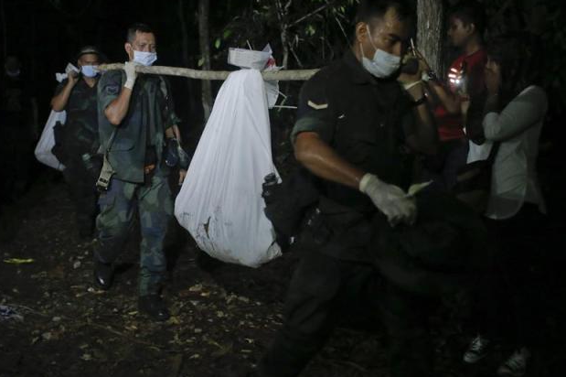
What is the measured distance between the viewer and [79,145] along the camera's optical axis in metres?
6.60

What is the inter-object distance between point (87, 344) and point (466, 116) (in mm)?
2591

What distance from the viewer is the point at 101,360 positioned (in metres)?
4.08

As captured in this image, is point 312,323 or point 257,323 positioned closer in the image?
point 312,323

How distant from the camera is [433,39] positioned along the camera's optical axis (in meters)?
4.17

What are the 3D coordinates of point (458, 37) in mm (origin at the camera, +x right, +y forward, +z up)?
(1061, 4296, 915)

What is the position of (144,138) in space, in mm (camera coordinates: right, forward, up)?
(-929, 4749, 333)

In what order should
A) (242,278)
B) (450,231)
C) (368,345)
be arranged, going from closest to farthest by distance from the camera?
1. (450,231)
2. (368,345)
3. (242,278)

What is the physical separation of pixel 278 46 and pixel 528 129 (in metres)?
4.23

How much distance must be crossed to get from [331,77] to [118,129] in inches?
87.8

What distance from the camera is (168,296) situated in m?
5.05

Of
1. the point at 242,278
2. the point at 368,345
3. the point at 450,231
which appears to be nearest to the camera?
the point at 450,231

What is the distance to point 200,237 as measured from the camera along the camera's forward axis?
4.36 meters

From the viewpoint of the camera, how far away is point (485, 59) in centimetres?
394

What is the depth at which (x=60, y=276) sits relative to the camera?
5.56 metres

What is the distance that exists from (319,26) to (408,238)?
190 inches

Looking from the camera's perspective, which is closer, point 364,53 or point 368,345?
point 364,53

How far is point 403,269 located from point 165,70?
258 cm

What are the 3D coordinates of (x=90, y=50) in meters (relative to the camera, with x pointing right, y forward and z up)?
(-1.74, 6.44, 1.25)

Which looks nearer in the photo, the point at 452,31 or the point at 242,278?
the point at 452,31

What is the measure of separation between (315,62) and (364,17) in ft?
15.3

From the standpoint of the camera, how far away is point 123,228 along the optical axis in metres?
4.88

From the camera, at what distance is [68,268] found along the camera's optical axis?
5750 millimetres
